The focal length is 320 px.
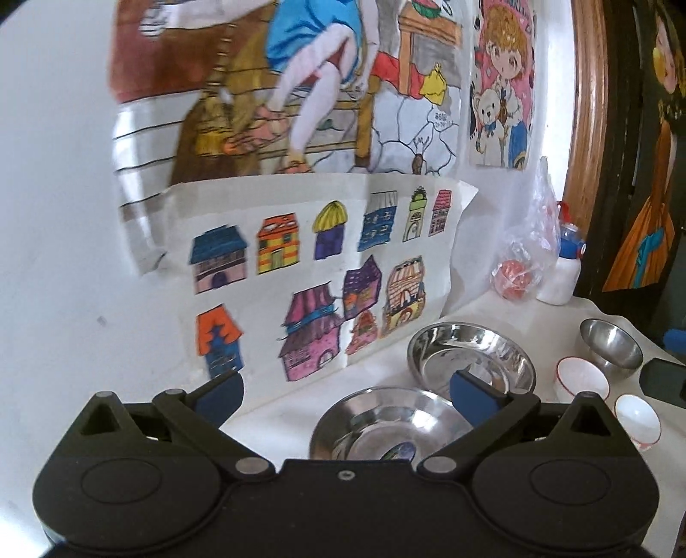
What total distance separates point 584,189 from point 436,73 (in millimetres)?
457

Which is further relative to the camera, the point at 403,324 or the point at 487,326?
the point at 487,326

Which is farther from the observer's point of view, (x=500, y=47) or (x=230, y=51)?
(x=500, y=47)

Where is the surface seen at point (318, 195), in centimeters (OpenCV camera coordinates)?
(-2.4, -8.8, 27.2)

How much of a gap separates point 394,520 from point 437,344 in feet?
1.248

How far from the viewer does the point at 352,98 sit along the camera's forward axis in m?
0.248

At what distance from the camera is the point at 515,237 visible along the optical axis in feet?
1.701

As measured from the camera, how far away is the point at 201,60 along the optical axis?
15.5 centimetres

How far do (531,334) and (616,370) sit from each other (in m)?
0.168

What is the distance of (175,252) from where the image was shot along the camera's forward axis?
21.2cm

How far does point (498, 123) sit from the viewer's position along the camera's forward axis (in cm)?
41.3

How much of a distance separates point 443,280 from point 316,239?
247 millimetres

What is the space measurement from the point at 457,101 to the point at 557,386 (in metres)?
0.376

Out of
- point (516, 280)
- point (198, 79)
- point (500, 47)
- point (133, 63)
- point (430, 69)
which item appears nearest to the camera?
point (133, 63)

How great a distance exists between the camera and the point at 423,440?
0.297 meters

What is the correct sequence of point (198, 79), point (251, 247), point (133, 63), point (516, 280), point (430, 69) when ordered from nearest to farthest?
1. point (133, 63)
2. point (198, 79)
3. point (251, 247)
4. point (430, 69)
5. point (516, 280)

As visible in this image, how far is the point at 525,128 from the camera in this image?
47.4cm

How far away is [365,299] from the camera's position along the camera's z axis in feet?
1.218

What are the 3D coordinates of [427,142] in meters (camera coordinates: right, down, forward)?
(0.094, -0.176, 0.330)

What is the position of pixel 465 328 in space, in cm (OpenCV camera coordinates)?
(16.9, 4.6, 43.1)

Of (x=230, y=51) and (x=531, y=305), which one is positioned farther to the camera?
(x=531, y=305)

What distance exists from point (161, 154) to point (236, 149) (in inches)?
2.26

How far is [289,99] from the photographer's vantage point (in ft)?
0.704
